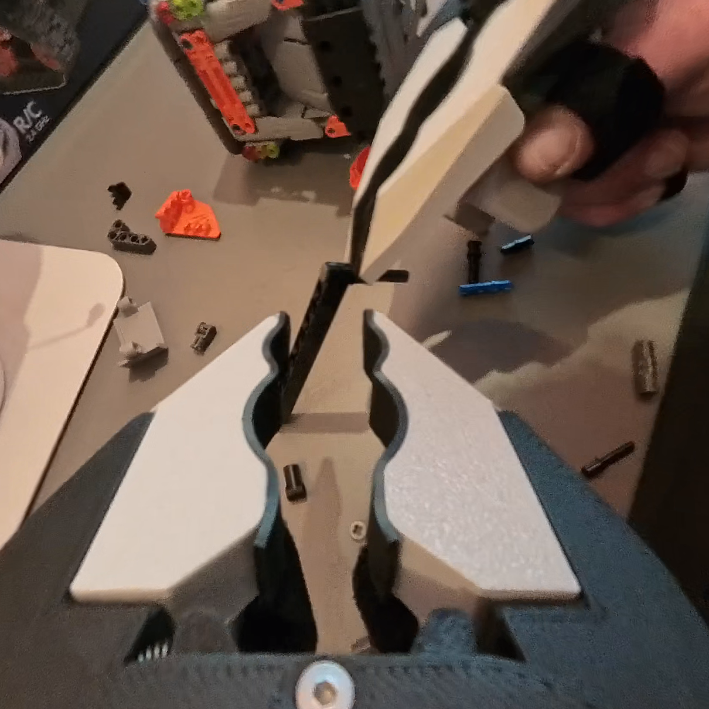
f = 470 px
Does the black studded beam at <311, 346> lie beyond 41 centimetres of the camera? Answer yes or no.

No.

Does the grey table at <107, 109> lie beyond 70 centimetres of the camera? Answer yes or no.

No.

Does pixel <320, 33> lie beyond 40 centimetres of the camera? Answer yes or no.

No.

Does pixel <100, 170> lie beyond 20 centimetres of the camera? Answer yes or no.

Yes.

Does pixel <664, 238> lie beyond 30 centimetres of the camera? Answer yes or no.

No.

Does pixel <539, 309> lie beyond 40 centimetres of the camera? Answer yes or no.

No.

